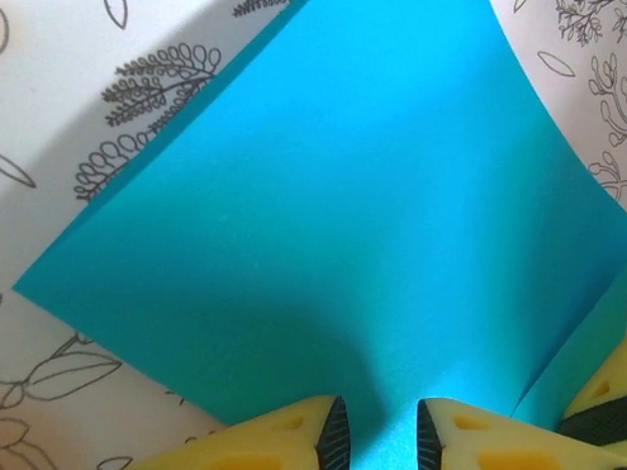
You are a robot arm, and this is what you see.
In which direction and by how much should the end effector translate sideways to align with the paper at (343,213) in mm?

left by 7

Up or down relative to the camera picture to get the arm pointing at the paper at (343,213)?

up

